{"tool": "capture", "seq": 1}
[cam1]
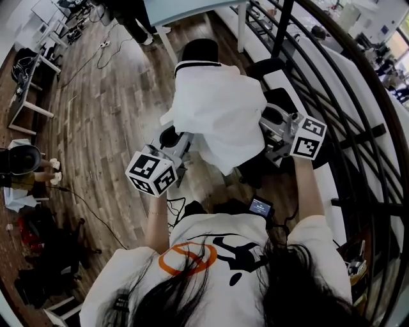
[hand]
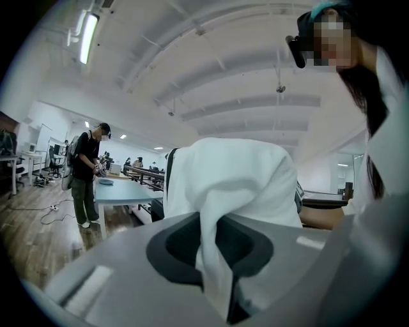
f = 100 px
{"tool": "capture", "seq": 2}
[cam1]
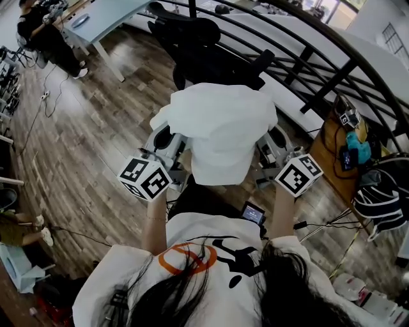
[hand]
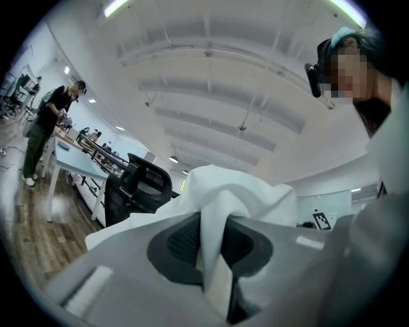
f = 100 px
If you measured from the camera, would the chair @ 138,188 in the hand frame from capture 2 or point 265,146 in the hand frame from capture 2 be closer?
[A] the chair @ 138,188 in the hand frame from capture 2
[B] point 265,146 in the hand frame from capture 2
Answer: A
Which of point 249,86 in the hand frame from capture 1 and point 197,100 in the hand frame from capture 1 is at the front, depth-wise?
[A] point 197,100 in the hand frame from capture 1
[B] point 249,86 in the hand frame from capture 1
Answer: B
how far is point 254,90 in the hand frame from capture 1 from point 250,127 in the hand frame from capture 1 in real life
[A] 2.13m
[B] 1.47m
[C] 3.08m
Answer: A
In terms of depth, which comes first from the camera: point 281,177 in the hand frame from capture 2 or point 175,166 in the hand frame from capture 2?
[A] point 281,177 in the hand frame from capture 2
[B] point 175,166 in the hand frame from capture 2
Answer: A
